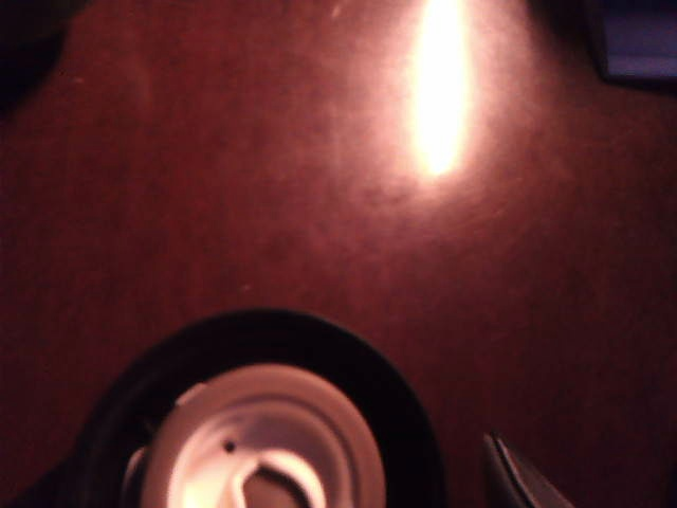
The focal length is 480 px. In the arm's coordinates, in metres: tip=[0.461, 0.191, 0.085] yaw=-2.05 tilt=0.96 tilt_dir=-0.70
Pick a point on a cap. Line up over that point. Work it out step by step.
Cap: pixel (266, 424)
Going straight down, the gripper lands at: (299, 439)
Offset right in the image ~ -0.008 m
Offset up in the image ~ 0.002 m
Image right, in the arm's axes = (cos(yaw), sin(yaw)) = (cos(-2.05), sin(-2.05)) = (-0.461, -0.887)
Image up, in the arm's axes = (-sin(yaw), cos(yaw)) = (0.887, -0.461)
Move = offset right * image right + offset up * image up = -0.008 * (-0.461, -0.887) + 0.002 * (0.887, -0.461) = (0.005, 0.006) m
Target = tip + move = (0.461, 0.191) + (0.005, 0.006) = (0.466, 0.197) m
Distance to move = sqrt(0.005**2 + 0.006**2) = 0.008 m
Lined up before moving (within 0.02 m)? 0.008 < 0.02, so yes
